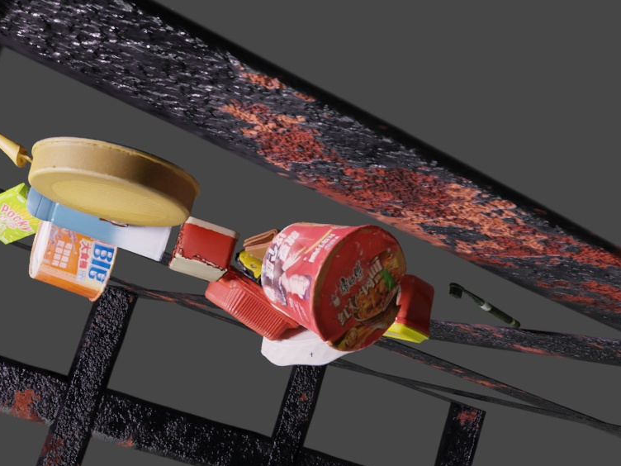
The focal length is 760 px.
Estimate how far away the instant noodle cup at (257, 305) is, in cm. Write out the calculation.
Opposite edges: (211, 281), (288, 335)
True size across the line of sight ≈ 16.0 cm
Size in the image = √((288 - 211)² + (335 - 281)²) = 94 px
Distance from the camera = focal length · true size / size in the image = 760 · 16.0 / 94 = 129.4 cm
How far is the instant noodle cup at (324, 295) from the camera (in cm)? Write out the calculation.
Opposite edges: (261, 272), (406, 272)
True size across the line of sight ≈ 16.0 cm
Size in the image = 406 - 261 = 145 px
Distance from the camera = focal length · true size / size in the image = 760 · 16.0 / 145 = 83.9 cm
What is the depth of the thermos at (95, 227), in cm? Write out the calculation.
Opposite edges: (26, 205), (167, 245)
True size across the line of sight ≈ 22.3 cm
Size in the image = √((167 - 26)² + (245 - 205)²) = 147 px
Distance from the camera = focal length · true size / size in the image = 760 · 22.3 / 147 = 115.3 cm
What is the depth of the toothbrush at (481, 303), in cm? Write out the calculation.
Opposite edges: (448, 286), (520, 324)
True size across the line of sight ≈ 10.6 cm
Size in the image = √((520 - 448)² + (324 - 286)²) = 81 px
Distance from the camera = focal length · true size / size in the image = 760 · 10.6 / 81 = 99.5 cm
